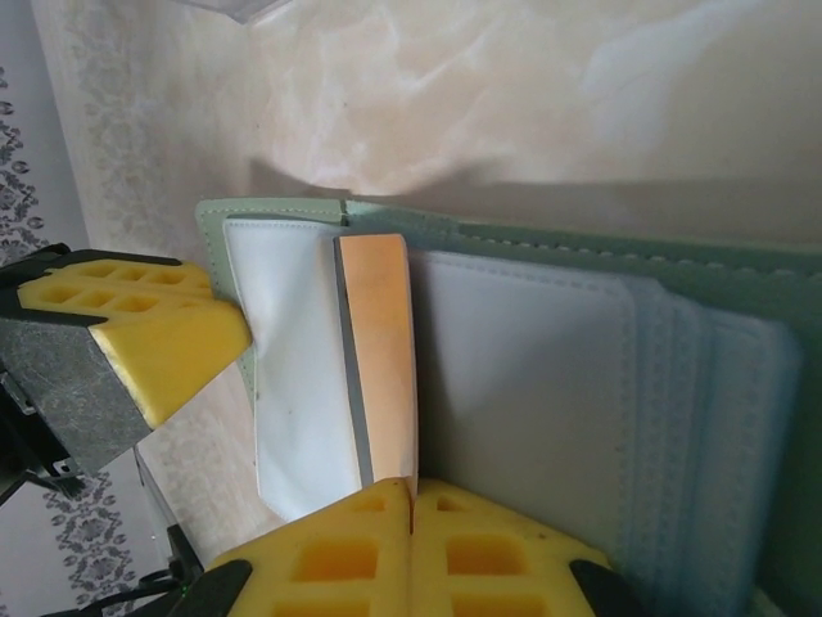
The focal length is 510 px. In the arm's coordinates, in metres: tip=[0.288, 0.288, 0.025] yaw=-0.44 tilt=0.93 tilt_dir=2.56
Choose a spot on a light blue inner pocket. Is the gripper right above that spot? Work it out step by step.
Light blue inner pocket: pixel (527, 386)
Where the gripper would land: (473, 473)
Error right in the picture ≈ 0.016 m
Error up in the picture ≈ 0.029 m
Picture right, in the arm's axes = (cos(yaw), sin(yaw)) = (cos(-0.44), sin(-0.44)) = (0.905, -0.426)
Picture up, in the arm's axes = (-sin(yaw), cos(yaw)) = (0.426, 0.905)
Move = error right · picture right + error up · picture up = 0.016 · (0.905, -0.426) + 0.029 · (0.426, 0.905) = (0.027, 0.019) m
Goal = tip + move = (0.288, 0.288) + (0.027, 0.019) = (0.315, 0.307) m
Length of the move = √(0.027² + 0.019²) = 0.033 m
Lined up (within 0.02 m)? 0.033 ≥ 0.02, so no
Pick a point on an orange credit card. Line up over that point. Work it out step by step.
Orange credit card: pixel (383, 347)
Where the gripper would land: (473, 473)
Error right in the picture ≈ -0.016 m
Error up in the picture ≈ 0.025 m
Picture right, in the arm's axes = (cos(yaw), sin(yaw)) = (cos(-0.44), sin(-0.44)) = (0.905, -0.426)
Picture up, in the arm's axes = (-sin(yaw), cos(yaw)) = (0.426, 0.905)
Move = error right · picture right + error up · picture up = -0.016 · (0.905, -0.426) + 0.025 · (0.426, 0.905) = (-0.004, 0.029) m
Goal = tip + move = (0.288, 0.288) + (-0.004, 0.029) = (0.284, 0.317) m
Length of the move = √((-0.004)² + 0.029²) = 0.029 m
Already lined up (within 0.02 m)? 0.029 ≥ 0.02, so no
